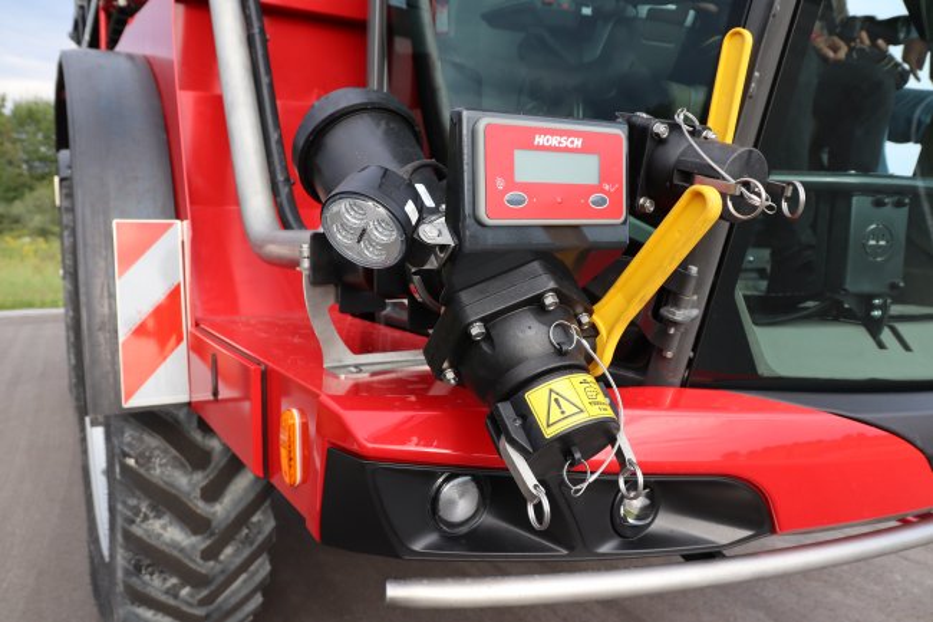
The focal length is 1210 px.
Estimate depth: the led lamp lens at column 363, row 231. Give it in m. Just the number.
1.37
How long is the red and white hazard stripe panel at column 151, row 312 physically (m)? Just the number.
0.28
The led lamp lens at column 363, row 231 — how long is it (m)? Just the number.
0.10
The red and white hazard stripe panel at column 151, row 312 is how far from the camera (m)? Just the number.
1.81
